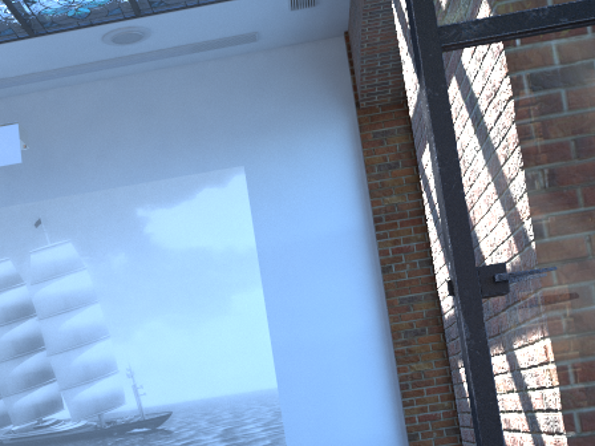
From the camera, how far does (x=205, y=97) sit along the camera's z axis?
9.66 m

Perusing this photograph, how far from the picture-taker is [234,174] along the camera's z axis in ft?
31.4

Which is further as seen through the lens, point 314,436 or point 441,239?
point 314,436

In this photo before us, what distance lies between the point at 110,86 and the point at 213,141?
96cm

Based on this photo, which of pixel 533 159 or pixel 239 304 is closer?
pixel 533 159

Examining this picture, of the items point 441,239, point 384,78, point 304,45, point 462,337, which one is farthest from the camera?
point 304,45

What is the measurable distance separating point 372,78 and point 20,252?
10.2ft

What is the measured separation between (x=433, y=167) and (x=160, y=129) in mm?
7537

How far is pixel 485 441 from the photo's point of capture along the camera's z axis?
2114 millimetres

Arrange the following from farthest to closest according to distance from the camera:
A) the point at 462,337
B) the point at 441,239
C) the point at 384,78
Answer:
the point at 384,78
the point at 441,239
the point at 462,337

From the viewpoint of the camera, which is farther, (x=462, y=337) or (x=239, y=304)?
(x=239, y=304)

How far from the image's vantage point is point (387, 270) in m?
9.30

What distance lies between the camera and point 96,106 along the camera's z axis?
968 cm

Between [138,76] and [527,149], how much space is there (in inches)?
304

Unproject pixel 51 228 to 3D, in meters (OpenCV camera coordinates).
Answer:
(-2.00, 0.04, 9.52)

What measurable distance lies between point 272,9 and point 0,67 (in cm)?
209

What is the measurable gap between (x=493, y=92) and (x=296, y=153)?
7.33 metres

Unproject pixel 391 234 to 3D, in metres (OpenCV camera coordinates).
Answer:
(0.72, 0.10, 9.35)

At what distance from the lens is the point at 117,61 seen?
9296 millimetres

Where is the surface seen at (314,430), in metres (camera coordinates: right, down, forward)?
(0.14, 1.63, 9.21)

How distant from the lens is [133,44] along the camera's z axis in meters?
9.01

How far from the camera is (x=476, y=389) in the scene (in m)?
2.13

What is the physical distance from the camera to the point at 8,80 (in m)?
9.25
